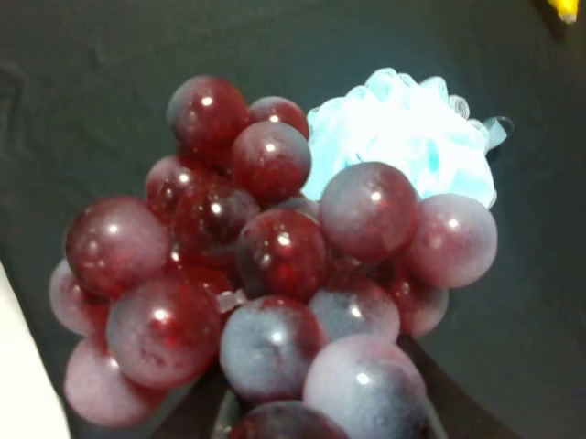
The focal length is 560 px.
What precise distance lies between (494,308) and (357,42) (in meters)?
0.24

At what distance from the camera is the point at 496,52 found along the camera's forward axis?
47.3 cm

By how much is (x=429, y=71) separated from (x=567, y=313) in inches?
8.87

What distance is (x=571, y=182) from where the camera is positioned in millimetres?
466

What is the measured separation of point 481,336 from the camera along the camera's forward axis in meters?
0.44

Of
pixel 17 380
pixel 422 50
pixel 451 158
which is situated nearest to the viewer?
pixel 451 158

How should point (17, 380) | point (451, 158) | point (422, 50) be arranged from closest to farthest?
point (451, 158) < point (17, 380) < point (422, 50)

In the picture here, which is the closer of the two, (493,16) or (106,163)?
(106,163)

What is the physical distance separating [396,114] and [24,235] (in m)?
0.28

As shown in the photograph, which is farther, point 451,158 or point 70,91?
point 70,91

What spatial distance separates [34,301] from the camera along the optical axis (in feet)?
1.36

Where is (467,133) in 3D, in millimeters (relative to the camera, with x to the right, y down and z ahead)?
(108, -54, 350)

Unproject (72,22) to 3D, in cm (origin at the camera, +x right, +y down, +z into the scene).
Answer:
(-17.3, -15.5, 43.9)

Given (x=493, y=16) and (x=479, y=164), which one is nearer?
(x=479, y=164)

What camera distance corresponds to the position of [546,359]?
446 millimetres

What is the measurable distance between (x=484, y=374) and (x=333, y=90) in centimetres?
25.6

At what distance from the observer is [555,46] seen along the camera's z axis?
47.9cm

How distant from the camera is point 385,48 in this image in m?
0.46

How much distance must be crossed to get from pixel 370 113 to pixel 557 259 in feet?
0.71

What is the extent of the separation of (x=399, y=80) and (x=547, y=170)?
17.5cm

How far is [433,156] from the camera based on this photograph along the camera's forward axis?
0.34 meters

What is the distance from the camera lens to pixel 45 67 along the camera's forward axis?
433mm

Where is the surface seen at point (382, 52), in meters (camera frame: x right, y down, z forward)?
(0.072, -0.139, 0.463)
